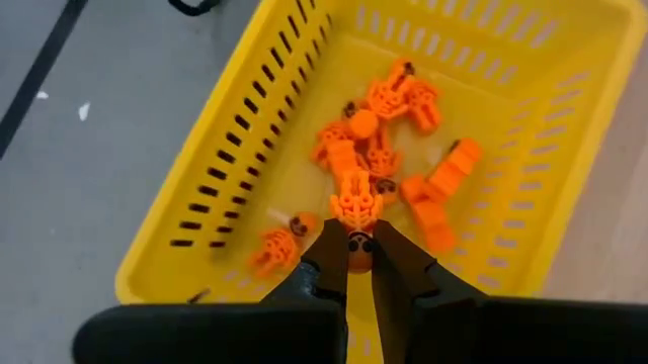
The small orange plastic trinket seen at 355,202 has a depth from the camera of 4.4 inches.
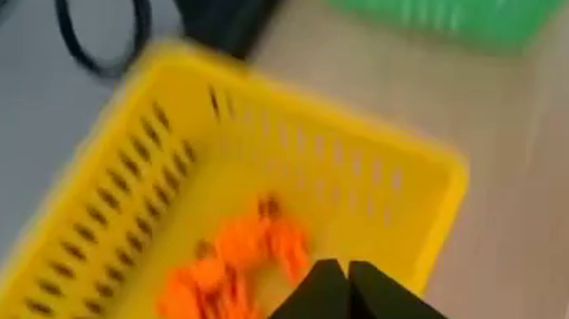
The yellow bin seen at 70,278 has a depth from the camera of 7.2 inches.
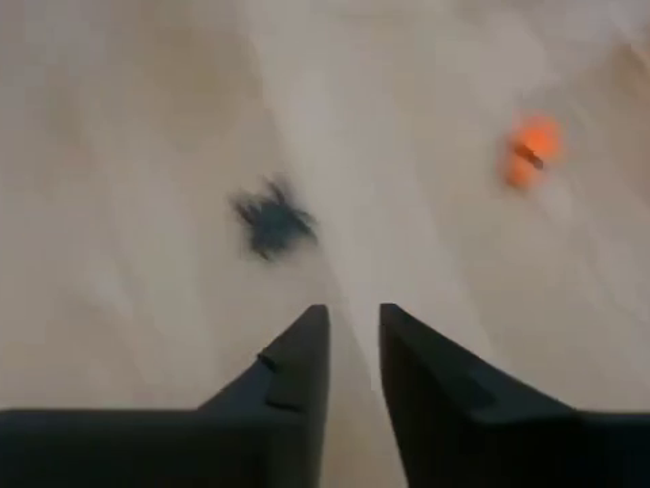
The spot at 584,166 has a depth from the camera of 7.8 inches.
